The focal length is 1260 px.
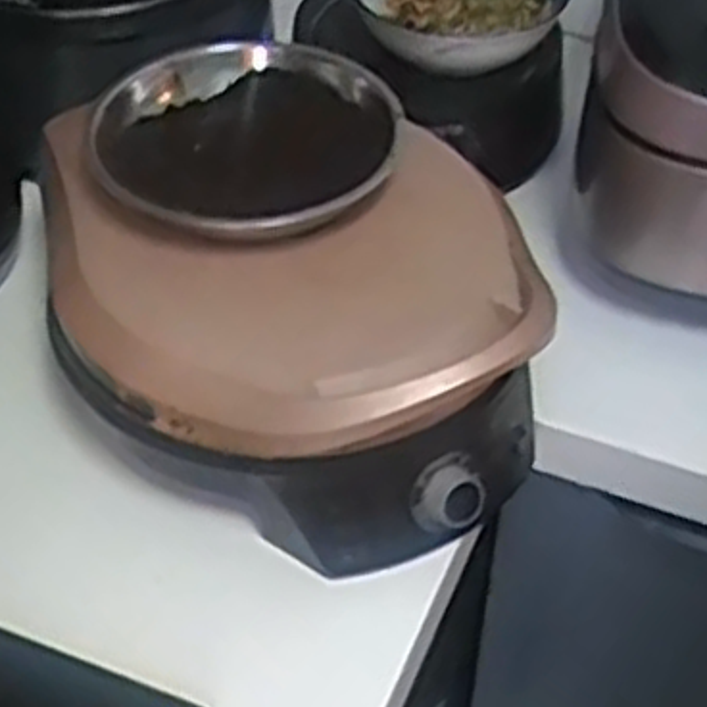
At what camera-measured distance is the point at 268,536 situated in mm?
764

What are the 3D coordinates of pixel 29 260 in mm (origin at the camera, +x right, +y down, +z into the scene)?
(-229, -65, 915)

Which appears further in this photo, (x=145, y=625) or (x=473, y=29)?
(x=473, y=29)

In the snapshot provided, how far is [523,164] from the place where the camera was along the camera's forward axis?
105.2 cm

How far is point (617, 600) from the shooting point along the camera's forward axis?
39.71 inches

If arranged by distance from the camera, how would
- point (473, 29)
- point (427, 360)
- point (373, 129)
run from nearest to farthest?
point (427, 360) → point (373, 129) → point (473, 29)

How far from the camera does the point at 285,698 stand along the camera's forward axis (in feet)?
2.262

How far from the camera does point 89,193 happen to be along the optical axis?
2.514ft

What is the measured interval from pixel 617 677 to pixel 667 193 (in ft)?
1.482

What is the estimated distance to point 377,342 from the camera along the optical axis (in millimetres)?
723

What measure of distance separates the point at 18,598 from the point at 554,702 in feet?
2.070

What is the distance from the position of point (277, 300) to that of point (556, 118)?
0.401 meters

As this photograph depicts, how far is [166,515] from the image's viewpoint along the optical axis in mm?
790

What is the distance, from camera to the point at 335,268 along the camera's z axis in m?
0.739

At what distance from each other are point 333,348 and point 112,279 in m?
0.134

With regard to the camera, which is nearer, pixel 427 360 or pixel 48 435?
pixel 427 360

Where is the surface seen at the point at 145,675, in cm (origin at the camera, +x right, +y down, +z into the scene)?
(-11.5, 17.8, 69.7)

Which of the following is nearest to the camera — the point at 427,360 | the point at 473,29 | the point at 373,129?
the point at 427,360

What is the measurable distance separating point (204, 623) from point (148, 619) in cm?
3.3

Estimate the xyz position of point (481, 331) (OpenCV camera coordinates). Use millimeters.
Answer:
(75, -12, 736)

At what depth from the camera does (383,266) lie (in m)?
0.747

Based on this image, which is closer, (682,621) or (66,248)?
(66,248)

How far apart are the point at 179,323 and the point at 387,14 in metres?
0.363
